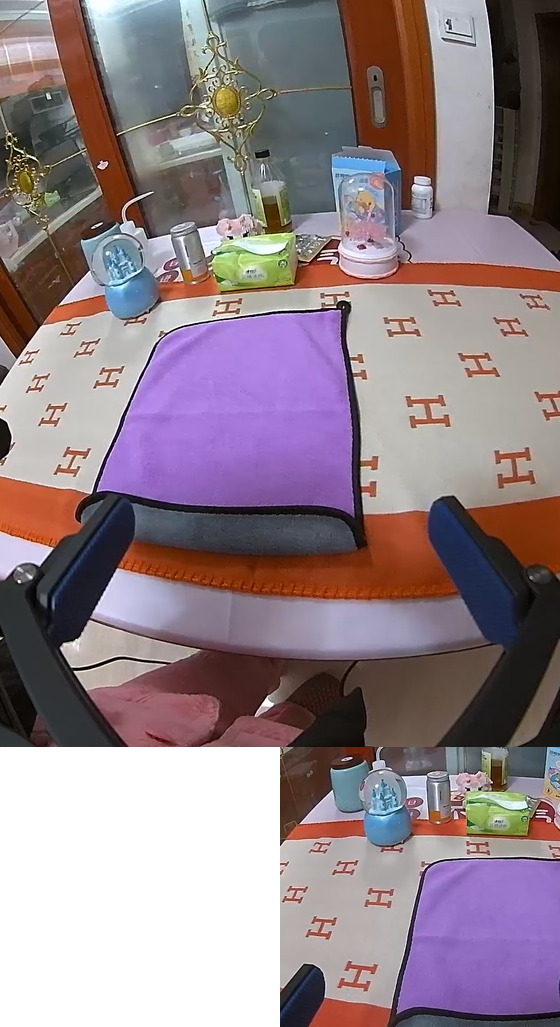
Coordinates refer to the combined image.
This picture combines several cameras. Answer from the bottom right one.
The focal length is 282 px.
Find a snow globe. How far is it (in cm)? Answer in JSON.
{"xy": [387, 806], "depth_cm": 54.3}
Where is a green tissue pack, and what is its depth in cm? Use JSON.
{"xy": [497, 813], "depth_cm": 55.1}
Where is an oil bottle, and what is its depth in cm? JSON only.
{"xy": [495, 759], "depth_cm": 68.1}
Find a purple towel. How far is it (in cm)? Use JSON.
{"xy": [504, 935], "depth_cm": 39.5}
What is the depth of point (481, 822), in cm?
56.6
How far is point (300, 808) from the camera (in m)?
1.07
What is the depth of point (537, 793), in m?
0.74
